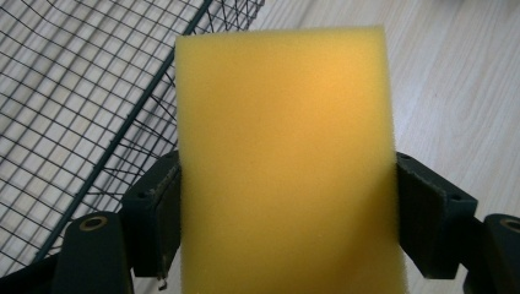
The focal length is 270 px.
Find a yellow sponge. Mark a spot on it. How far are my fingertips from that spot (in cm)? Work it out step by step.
Where the fingertips would meet: at (284, 162), depth ~ 11.2 cm
Yellow sponge: at (285, 159), depth ~ 7.9 cm
Ahead = object depth - fingertip depth = 7.9 - 11.2 = -3.3 cm
Right of the fingertips ~ -0.3 cm
Down from the fingertips ~ -0.3 cm
Distance = sqrt(ahead**2 + right**2 + down**2) = sqrt((-3.3)**2 + (-0.3)**2 + (-0.3)**2) = 3.3 cm
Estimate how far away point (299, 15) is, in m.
0.216
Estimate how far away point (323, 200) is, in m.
0.079
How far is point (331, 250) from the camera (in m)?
0.078
